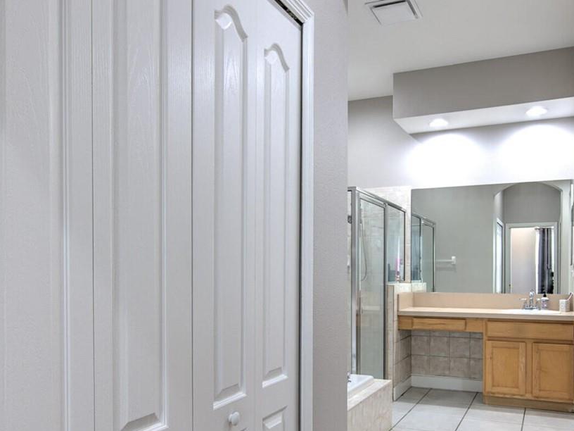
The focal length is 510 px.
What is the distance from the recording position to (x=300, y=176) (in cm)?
189

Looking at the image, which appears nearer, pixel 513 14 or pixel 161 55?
pixel 161 55

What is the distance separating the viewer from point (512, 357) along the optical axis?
4.00 m

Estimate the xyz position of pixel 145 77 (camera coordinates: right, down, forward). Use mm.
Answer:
(-307, -296, 1221)

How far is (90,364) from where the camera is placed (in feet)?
3.29

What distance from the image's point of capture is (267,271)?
1.66m

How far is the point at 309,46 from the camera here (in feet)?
6.42

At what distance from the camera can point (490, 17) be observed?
353 cm

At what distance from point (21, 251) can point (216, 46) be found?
2.65 ft

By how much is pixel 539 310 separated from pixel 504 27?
2.36 meters

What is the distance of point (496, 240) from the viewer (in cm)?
458

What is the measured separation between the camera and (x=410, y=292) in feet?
15.7

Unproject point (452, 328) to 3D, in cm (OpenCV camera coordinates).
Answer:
(148, 101, 430)

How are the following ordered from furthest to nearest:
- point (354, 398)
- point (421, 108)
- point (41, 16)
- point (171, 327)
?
1. point (421, 108)
2. point (354, 398)
3. point (171, 327)
4. point (41, 16)

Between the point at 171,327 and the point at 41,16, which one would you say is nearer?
the point at 41,16

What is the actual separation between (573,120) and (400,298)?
2127 millimetres

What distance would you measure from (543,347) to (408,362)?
1.31 meters

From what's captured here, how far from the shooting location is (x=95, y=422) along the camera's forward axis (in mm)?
1004

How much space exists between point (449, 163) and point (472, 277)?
43.3 inches

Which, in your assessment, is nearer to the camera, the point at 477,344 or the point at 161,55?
the point at 161,55

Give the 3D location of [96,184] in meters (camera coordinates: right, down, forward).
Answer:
(-0.37, -0.05, 1.06)

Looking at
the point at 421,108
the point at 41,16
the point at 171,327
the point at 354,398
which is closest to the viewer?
the point at 41,16

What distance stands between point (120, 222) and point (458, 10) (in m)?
3.08
